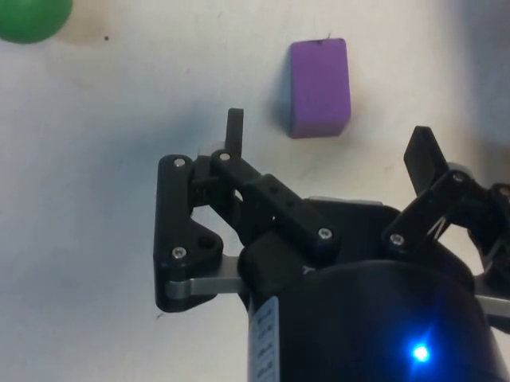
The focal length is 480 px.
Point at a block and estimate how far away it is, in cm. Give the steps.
Location: (319, 88)
Edge pixels: (320, 40), (320, 136)
Apparent size = 136 − 40 = 96 px
True size ≈ 5.2 cm
Distance = focal length × true size ÷ apparent size = 480 × 5.2 ÷ 96 = 26.0 cm
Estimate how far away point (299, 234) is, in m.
0.138
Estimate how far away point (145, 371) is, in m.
0.423
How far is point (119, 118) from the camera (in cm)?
27.4
